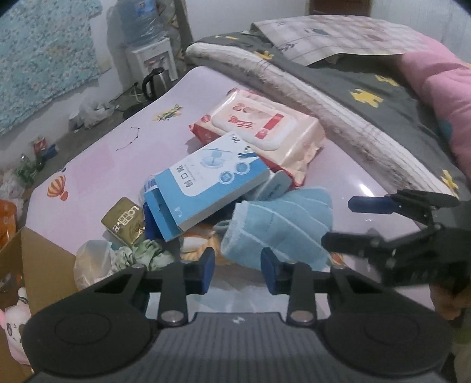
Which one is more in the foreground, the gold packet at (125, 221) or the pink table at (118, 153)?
The closer one is the gold packet.
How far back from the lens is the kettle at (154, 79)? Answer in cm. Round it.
About 117 cm from the camera.
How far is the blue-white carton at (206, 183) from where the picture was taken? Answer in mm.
About 227 mm.
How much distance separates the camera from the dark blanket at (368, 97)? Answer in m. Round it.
It's roughly 0.37 m from the lens.
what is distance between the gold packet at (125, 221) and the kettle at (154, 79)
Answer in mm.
roughly 1260 mm
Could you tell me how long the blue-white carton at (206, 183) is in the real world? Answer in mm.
Around 133 mm, longest side.
